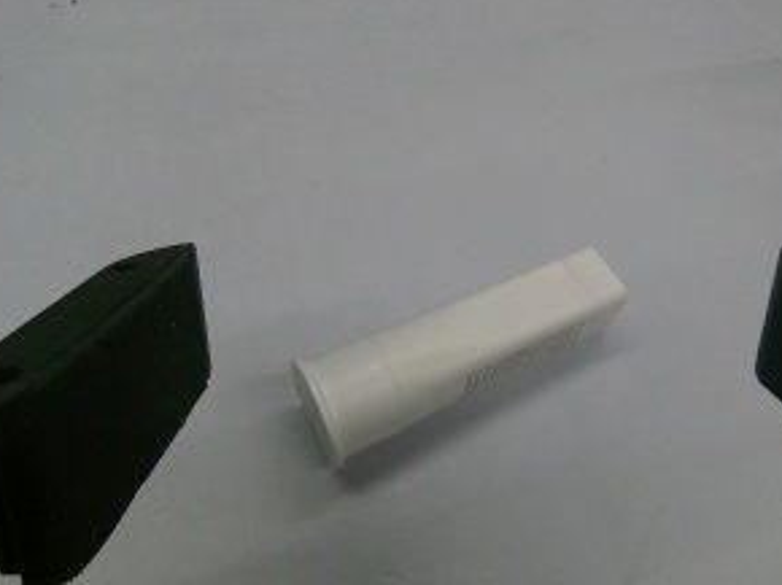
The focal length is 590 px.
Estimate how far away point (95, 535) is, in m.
0.067
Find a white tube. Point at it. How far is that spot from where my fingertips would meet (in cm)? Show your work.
Where the fingertips would meet: at (498, 295), depth ~ 11.2 cm
White tube: at (384, 381), depth ~ 13.6 cm
Ahead = object depth - fingertip depth = 13.6 - 11.2 = 2.4 cm
Right of the fingertips ~ -2.4 cm
Down from the fingertips ~ 2.2 cm
Straight-line distance = sqrt(ahead**2 + right**2 + down**2) = sqrt(2.4**2 + (-2.4)**2 + 2.2**2) = 4.0 cm
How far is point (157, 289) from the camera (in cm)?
7.8
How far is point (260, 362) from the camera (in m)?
0.159
